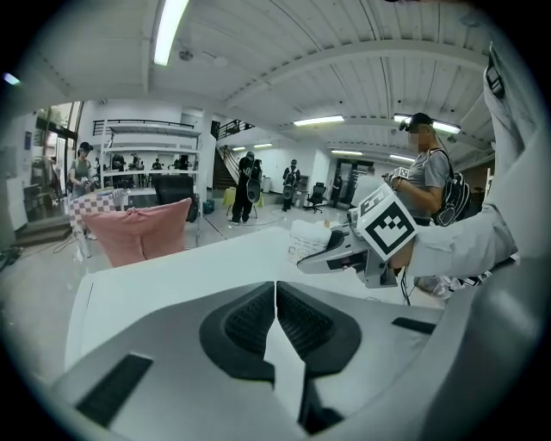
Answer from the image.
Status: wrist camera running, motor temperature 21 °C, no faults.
Is it the surface at (202, 220) or the surface at (214, 231) that's closer to the camera?
surface at (214, 231)
So how far away from us is the surface at (207, 223) in this picture, in m? A rough figure will do. Digits only.
2.6
Is the spot at pixel (312, 240) nearer the camera than the surface at (262, 124), or is it the reverse?
spot at pixel (312, 240)
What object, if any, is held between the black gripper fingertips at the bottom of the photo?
Nothing clearly visible.
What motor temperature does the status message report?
The reported motor temperature is 21 °C.
Could you estimate how far the surface at (192, 123) is from the camera, in m? A rough figure will do. Digits only.
6.6
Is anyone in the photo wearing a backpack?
Yes, the person on the right.
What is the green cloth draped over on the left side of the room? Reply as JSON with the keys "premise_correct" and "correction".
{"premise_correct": false, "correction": "The draped cloth on the left is pink, not green."}
